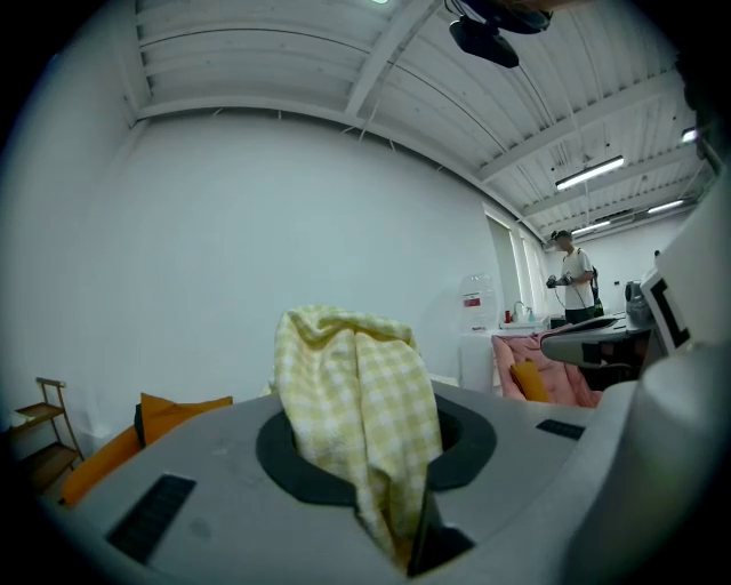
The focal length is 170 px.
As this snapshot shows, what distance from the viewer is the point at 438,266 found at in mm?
1359

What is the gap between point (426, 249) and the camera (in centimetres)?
133.2

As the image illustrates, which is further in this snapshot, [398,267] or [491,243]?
[491,243]

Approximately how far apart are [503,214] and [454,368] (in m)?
2.767

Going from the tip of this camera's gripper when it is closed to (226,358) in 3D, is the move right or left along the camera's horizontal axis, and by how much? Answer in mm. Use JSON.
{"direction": "left", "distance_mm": 688}

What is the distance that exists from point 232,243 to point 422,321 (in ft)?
4.194

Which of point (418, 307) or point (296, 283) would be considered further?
point (418, 307)

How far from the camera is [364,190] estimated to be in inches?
45.75

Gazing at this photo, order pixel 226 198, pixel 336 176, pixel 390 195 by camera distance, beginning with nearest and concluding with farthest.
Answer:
pixel 226 198 < pixel 336 176 < pixel 390 195

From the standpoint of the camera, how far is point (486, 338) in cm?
103.3

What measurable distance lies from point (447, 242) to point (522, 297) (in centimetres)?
237.0

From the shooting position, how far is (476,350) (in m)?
1.095

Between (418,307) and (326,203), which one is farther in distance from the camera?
(418,307)

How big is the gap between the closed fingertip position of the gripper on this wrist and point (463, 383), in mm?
1596

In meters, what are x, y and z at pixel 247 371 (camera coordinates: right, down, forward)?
(-0.587, 0.396, 0.705)

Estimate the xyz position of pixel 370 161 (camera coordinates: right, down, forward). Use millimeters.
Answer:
(32, -1083, 1236)

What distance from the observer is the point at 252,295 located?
2.544 feet

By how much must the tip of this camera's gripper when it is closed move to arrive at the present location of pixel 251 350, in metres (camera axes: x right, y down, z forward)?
(-0.572, 0.235, 0.623)

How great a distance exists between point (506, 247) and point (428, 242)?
2.215 m

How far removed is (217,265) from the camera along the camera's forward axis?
70.9 centimetres

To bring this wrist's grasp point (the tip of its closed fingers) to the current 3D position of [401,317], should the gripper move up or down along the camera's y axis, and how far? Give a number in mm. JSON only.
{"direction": "down", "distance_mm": 117}

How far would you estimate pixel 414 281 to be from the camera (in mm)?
1221

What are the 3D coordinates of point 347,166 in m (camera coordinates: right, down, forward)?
(-0.143, -0.949, 1.132)

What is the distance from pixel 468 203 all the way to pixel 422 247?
1.213m

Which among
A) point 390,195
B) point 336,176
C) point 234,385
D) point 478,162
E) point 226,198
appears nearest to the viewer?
point 234,385

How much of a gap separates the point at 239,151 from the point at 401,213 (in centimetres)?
125.5

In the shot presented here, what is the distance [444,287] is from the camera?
1.363 m
